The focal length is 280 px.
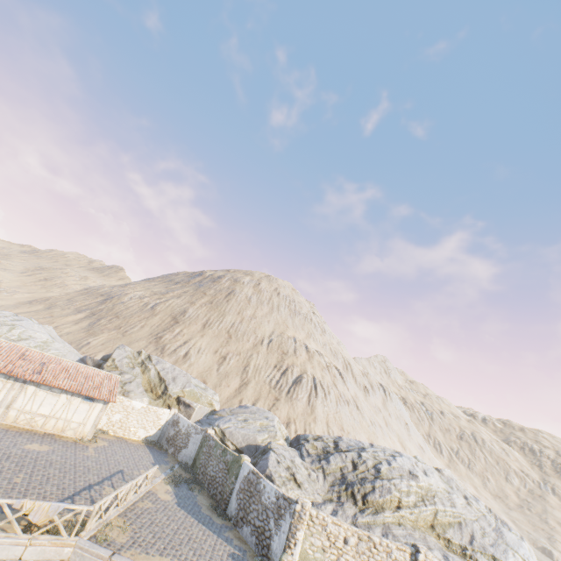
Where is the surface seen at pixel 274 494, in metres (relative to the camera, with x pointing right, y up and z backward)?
(-0.31, -11.66, -15.27)

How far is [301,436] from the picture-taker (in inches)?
1055

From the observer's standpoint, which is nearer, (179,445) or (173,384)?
(179,445)

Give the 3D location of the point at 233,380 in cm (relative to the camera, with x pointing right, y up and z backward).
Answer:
(-869, -1860, -5197)

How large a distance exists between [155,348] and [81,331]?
16.3 meters

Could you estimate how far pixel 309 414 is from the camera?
48594 millimetres

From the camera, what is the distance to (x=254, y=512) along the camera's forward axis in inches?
619

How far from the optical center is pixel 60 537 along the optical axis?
33.9ft

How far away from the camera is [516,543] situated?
1870cm

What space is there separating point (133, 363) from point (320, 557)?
2753 centimetres

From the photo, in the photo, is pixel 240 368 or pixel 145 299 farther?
pixel 145 299

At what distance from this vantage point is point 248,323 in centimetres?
7319

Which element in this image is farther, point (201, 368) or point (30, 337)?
point (201, 368)

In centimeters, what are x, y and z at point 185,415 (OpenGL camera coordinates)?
(-970, -1372, -2859)

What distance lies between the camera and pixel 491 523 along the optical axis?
20078 millimetres

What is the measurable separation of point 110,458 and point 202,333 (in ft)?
145

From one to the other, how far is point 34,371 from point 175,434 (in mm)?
12564

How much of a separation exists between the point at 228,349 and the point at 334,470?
4226 centimetres

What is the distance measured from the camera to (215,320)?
69.2 metres

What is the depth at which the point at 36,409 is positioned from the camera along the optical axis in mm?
19656

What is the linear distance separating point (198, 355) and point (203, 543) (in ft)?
144

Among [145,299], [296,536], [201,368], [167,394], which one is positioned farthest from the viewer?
[145,299]

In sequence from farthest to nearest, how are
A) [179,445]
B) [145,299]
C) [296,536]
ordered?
[145,299]
[179,445]
[296,536]
